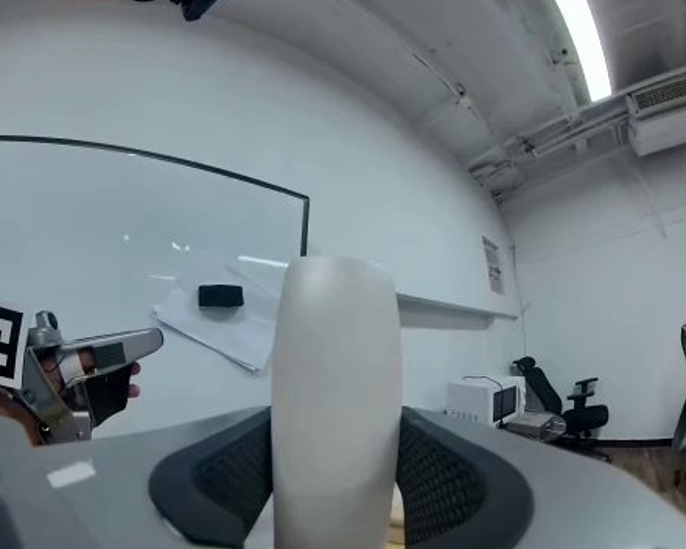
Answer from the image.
<question>Could you tell me how far apart the point located at (336,439) and the spot at pixel (347,384) really are in inches?</question>
<answer>0.8 in</answer>
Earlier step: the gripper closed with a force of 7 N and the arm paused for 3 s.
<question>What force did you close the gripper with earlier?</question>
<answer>7 N</answer>
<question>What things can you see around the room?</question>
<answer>Whiteboard, papers, black block, white cylindrical object, office chair, ceiling light, another gripper</answer>
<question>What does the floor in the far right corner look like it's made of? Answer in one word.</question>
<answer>Wood</answer>
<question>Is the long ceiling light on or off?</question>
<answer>The ceiling light is on.</answer>
